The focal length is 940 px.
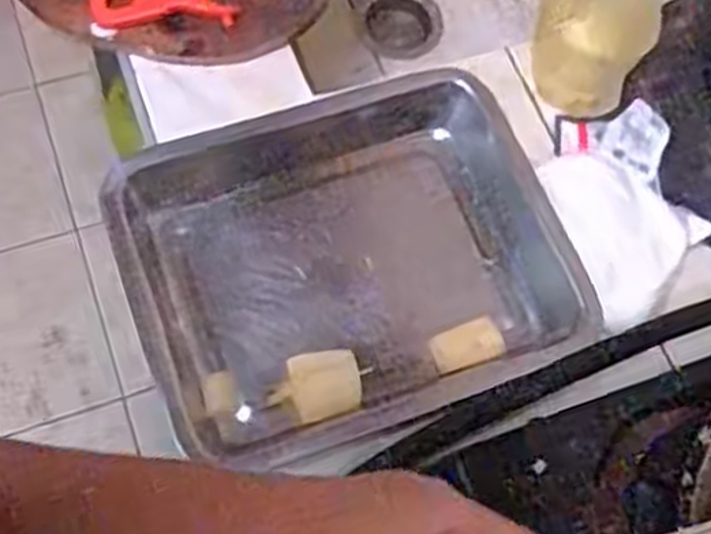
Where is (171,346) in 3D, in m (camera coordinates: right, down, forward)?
(-0.128, 0.055, 0.651)

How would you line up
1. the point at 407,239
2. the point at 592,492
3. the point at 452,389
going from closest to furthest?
the point at 592,492 < the point at 452,389 < the point at 407,239

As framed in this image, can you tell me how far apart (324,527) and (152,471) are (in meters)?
0.063

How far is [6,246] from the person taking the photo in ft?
4.756

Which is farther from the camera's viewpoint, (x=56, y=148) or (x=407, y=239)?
(x=56, y=148)

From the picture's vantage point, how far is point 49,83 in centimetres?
151.7

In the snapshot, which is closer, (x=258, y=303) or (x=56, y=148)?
(x=258, y=303)

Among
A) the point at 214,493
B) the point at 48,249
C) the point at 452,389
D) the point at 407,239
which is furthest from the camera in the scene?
the point at 48,249

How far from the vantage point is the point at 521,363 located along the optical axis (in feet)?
2.067

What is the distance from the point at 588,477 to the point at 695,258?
9.87 inches

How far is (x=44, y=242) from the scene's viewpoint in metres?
1.455

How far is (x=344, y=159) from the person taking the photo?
0.708 meters

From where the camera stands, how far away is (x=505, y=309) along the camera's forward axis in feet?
2.265

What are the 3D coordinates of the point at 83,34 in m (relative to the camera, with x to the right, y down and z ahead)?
(-0.211, -0.180, 0.715)

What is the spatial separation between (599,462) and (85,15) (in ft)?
1.614

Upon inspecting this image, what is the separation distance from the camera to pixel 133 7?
712 mm

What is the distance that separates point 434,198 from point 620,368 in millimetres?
188

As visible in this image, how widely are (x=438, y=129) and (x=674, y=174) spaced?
0.174m

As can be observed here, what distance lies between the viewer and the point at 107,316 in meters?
1.418

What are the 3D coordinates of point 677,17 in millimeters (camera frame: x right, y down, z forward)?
(250, -194, 737)

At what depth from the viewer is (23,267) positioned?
1.444 metres

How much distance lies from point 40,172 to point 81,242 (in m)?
0.148

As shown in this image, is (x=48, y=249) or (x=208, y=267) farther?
(x=48, y=249)
